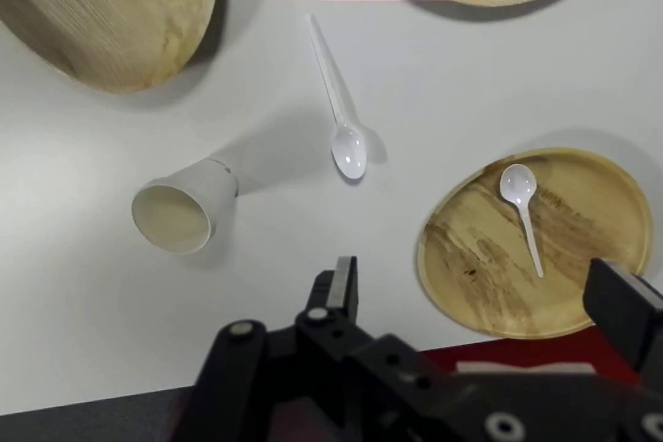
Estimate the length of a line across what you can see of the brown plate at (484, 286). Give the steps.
Real span ≈ 25.9 cm
Edge pixels: (458, 321), (614, 163)
Apparent span = √((614 - 458)² + (321 - 163)²) = 222 px
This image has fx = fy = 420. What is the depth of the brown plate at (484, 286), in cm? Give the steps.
Depth = focal length × real span / apparent span = 420 × 25.9 / 222 = 49.0 cm
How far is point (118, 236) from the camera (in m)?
0.538
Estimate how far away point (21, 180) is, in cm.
51.0
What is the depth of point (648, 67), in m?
0.396
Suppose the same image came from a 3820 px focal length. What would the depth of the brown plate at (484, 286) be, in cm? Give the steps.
Depth = focal length × real span / apparent span = 3820 × 25.9 / 222 = 445.7 cm
